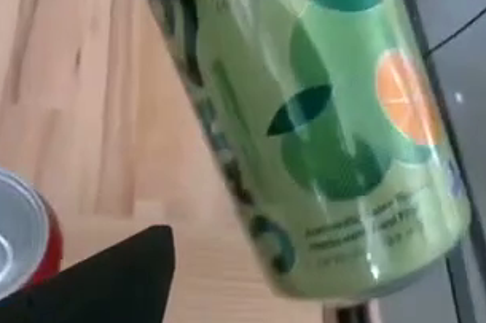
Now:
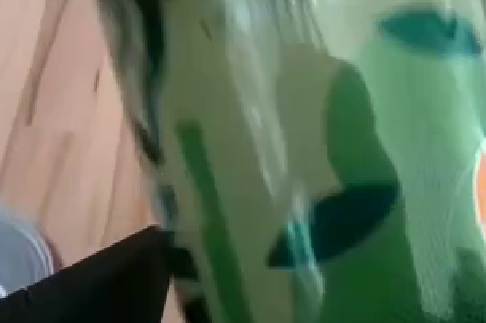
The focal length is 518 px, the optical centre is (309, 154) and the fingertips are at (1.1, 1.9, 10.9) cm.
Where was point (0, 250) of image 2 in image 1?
out of view
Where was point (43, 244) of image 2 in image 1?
[39, 201]
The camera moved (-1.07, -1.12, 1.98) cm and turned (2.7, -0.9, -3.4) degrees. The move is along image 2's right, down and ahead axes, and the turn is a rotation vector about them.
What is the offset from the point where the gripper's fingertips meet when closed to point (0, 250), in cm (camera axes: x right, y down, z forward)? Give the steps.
Same point in image 1: out of view, so can't triangulate
Estimated depth ≈ 16.7 cm
Right of the camera = (x − centre x) × depth / focal length = (0 − 309) × 16.7 / 518 = -10.0 cm
Down from the camera = (y − centre y) × depth / focal length = (250 − 154) × 16.7 / 518 = 3.1 cm
Offset = (right, down, depth) − fingertips = (-10.0, 3.1, 16.7) − (1.1, 1.9, 10.9) = (-11.1, 1.2, 5.8) cm
Between the fingers? no
